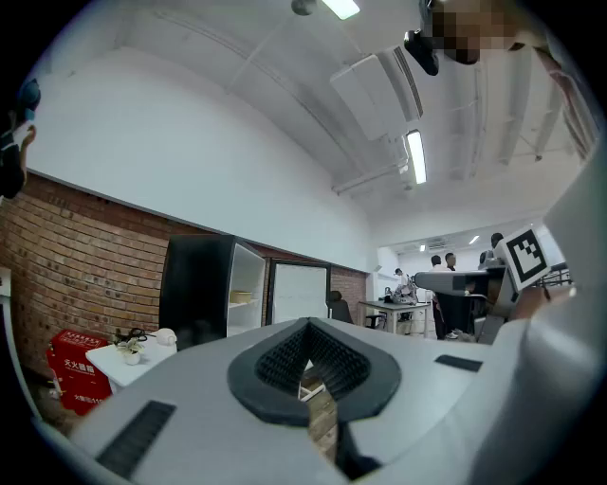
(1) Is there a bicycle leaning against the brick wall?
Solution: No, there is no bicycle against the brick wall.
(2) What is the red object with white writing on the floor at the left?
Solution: It is a red box for fire extinguishers.
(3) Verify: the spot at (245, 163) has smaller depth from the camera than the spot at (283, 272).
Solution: No.
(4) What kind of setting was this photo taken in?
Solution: It was taken indoors, in a large workspace with white upper walls and a high ceiling.
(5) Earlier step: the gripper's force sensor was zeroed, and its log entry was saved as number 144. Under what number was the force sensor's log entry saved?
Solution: The log entry was saved as number 144.
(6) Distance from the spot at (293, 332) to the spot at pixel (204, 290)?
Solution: 50.4 centimetres
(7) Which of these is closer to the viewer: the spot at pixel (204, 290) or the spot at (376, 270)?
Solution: Pretty sure it's the spot at pixel (204, 290).
